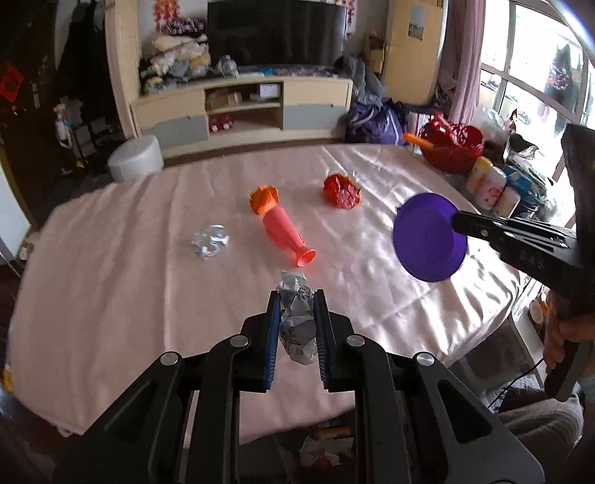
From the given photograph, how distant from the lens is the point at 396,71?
4.476 ft

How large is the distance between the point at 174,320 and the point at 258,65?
179.7 cm

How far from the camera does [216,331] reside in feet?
0.750

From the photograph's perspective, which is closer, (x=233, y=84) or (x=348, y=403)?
(x=348, y=403)

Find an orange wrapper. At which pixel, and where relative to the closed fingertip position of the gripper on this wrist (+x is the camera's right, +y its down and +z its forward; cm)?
(263, 197), offset (-5.5, -10.2, 22.6)

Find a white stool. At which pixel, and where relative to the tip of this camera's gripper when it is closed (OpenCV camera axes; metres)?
[136,158], offset (-0.803, -0.437, 0.747)

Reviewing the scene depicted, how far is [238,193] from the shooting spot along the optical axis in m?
0.401

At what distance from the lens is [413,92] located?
142.8cm

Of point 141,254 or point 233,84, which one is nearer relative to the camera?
point 141,254

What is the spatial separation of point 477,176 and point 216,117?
60.65 inches

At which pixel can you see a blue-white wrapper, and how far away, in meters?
[210, 239], 0.295 meters

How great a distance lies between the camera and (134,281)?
0.845ft

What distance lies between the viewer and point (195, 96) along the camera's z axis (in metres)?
1.111

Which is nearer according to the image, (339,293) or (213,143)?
(339,293)

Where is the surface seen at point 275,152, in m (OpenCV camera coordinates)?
(-0.054, -0.208, 0.519)

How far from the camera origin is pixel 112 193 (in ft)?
1.309

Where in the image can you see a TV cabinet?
(242, 112)

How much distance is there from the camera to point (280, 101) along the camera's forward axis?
51.98 inches

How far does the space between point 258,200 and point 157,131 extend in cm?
132.7

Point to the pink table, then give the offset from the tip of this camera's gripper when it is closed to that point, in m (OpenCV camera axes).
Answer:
(112, 290), offset (-0.265, 0.037, 0.111)

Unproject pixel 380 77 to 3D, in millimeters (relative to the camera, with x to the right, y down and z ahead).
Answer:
(672, -1320, 1429)

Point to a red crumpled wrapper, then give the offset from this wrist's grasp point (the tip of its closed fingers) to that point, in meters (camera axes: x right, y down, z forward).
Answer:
(341,192), offset (0.074, -0.115, 0.247)

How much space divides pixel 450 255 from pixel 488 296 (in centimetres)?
20.5
